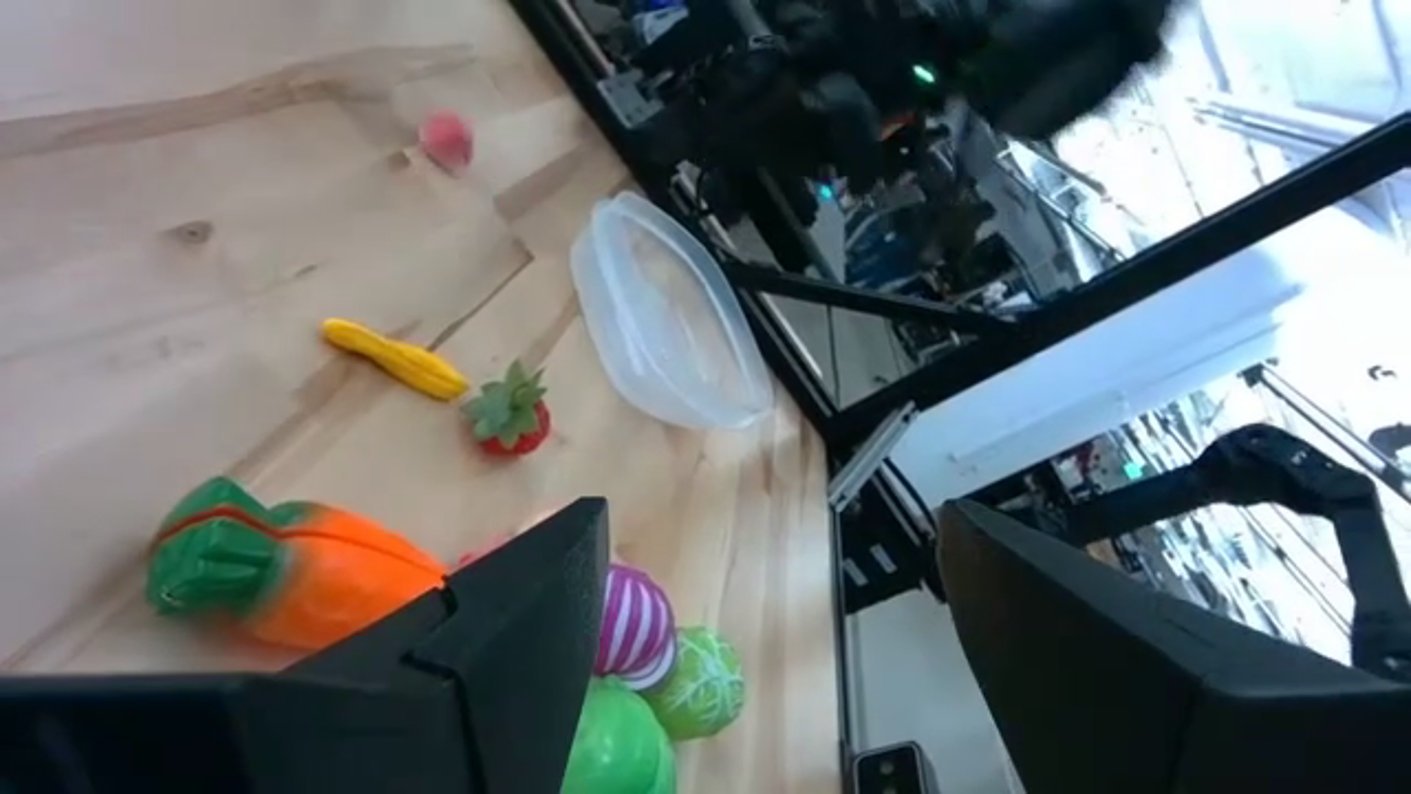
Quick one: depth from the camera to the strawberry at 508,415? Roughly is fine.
Looks like 12 inches.
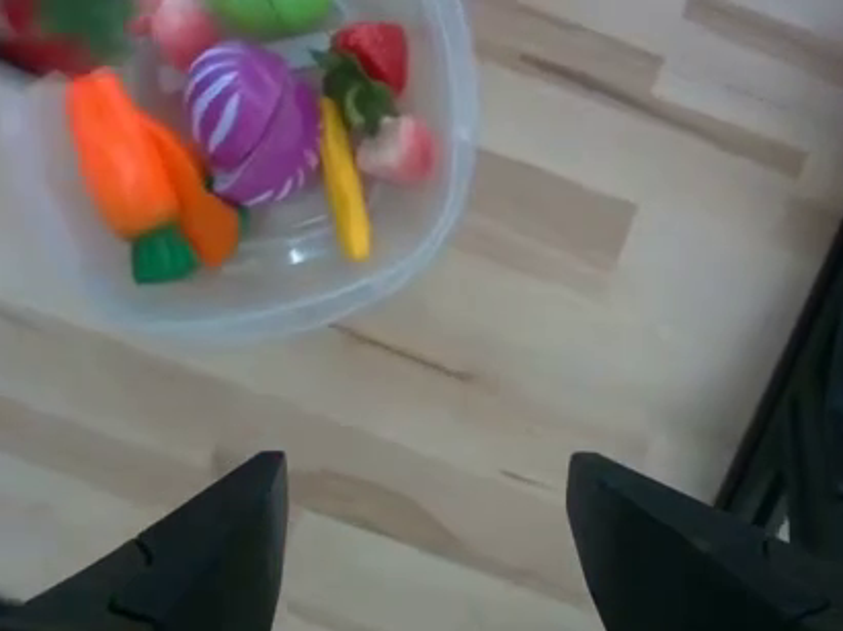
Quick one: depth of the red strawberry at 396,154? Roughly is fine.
Looks like 10 inches.
